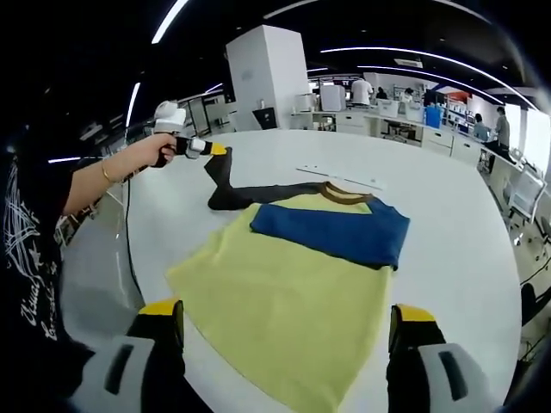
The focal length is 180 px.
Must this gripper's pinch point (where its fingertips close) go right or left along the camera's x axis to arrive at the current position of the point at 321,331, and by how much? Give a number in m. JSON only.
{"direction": "right", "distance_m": 0.035}

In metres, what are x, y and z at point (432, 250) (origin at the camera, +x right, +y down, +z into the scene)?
(0.273, 0.055, 0.251)

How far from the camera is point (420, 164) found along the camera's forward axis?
21.18 inches

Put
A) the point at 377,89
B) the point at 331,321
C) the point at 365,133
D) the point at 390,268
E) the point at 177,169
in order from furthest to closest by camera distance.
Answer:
1. the point at 377,89
2. the point at 365,133
3. the point at 177,169
4. the point at 390,268
5. the point at 331,321

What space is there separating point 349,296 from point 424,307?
118 millimetres

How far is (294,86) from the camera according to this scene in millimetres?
2495

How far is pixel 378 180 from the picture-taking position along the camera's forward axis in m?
0.471

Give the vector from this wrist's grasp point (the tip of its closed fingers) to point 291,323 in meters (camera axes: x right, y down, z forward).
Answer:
(-0.003, 0.079, 0.081)

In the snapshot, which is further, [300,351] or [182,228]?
[182,228]

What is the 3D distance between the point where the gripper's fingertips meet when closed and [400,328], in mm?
77

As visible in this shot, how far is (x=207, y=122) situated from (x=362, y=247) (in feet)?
21.709

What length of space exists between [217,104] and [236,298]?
657.7 cm

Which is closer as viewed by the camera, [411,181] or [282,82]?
[411,181]

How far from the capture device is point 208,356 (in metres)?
0.176

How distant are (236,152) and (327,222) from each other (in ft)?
2.468

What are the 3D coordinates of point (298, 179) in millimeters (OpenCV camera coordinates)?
(41, -123, 530)

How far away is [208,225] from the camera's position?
40.9 cm

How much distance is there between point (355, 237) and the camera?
30.5 cm

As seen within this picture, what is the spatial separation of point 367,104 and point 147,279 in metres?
4.657

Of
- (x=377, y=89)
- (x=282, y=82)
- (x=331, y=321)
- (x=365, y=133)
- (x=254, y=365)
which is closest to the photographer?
(x=254, y=365)

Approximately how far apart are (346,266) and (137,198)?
0.955m

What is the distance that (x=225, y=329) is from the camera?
0.209m

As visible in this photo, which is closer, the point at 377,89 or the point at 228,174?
the point at 228,174

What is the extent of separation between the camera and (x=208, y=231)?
391mm

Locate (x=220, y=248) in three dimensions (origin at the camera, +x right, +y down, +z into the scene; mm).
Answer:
(-125, 54, 339)

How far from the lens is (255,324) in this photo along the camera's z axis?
8.40 inches

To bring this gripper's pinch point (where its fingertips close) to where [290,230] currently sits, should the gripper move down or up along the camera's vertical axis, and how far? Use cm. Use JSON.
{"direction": "up", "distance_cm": 3.7}
